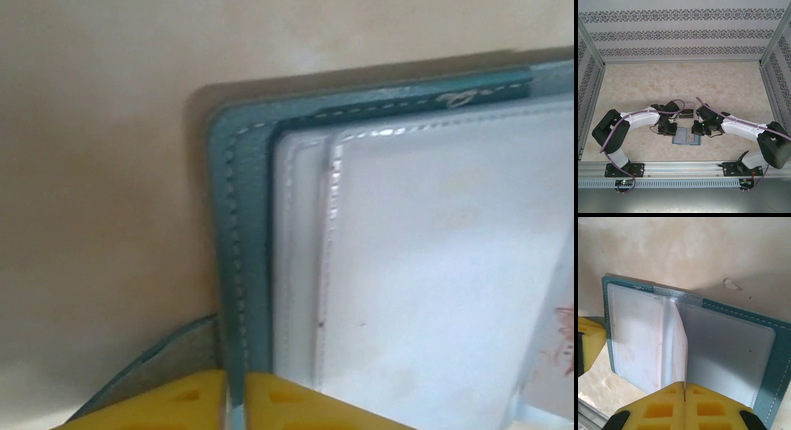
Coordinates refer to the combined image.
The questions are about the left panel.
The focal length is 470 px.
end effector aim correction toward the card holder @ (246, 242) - right by 2 mm; up by 33 mm
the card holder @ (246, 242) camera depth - 82 mm
